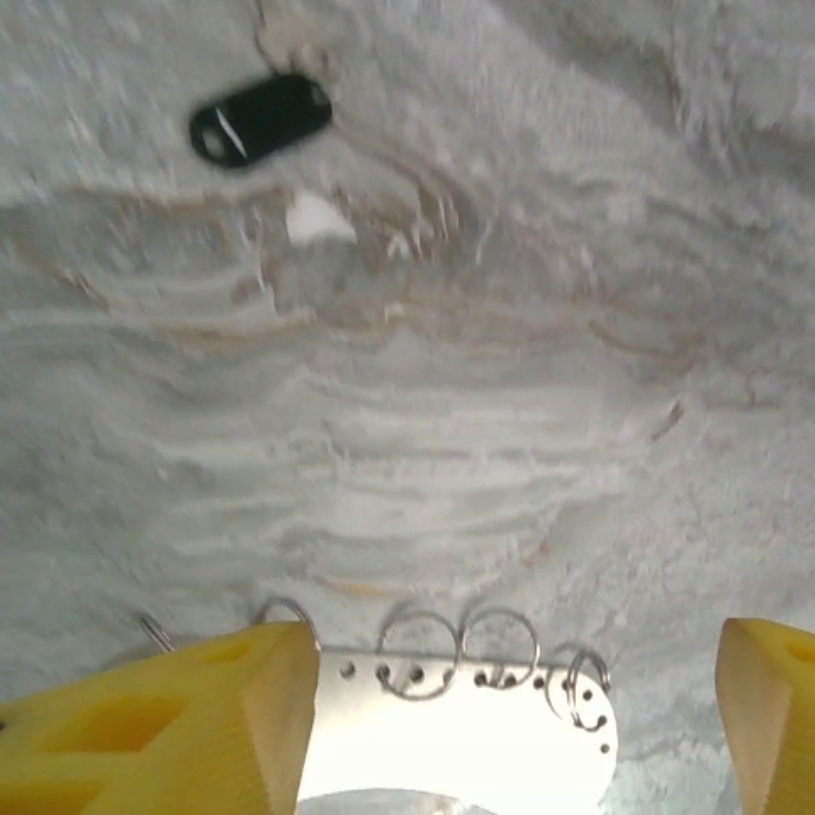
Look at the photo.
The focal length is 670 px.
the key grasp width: 2.1 centimetres
